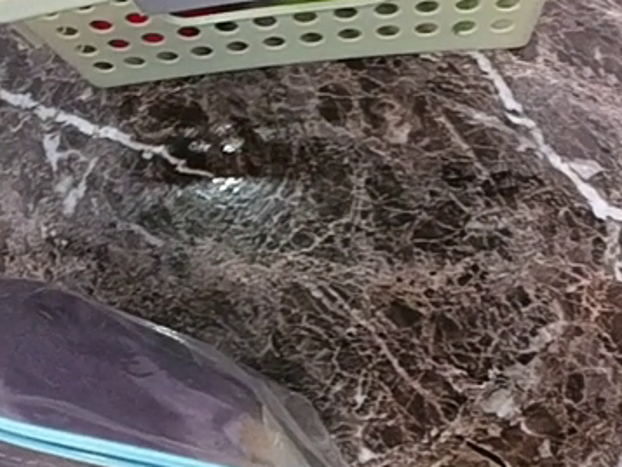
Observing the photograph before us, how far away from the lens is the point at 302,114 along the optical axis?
0.784ft

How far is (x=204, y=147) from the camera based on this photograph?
0.795 feet

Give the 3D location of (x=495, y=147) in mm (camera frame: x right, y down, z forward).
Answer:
(72, -33, 223)

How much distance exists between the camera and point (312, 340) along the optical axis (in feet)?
0.710

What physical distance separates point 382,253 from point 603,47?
13.1 centimetres

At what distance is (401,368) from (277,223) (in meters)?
0.072

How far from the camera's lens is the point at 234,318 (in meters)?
0.223

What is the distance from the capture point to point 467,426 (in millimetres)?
200

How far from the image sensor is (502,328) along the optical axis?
207mm

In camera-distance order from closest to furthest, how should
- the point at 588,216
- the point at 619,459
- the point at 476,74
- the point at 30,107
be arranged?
the point at 619,459 → the point at 588,216 → the point at 476,74 → the point at 30,107

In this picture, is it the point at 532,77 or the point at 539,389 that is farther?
the point at 532,77

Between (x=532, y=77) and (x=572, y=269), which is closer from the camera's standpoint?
(x=572, y=269)

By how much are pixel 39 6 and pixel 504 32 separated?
169 millimetres

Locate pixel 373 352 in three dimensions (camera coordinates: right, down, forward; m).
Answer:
(0.023, 0.043, 0.212)

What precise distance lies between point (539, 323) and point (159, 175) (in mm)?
161

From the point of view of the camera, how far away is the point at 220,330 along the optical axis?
223mm

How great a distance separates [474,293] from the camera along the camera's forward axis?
8.32 inches

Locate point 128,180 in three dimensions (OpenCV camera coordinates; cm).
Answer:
(-7.7, -2.2, 24.4)

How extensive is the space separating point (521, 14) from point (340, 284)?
4.78 inches

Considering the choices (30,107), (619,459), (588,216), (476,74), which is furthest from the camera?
(30,107)

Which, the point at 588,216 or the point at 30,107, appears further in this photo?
the point at 30,107

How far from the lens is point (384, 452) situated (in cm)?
20.3

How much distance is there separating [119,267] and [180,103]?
0.244 ft
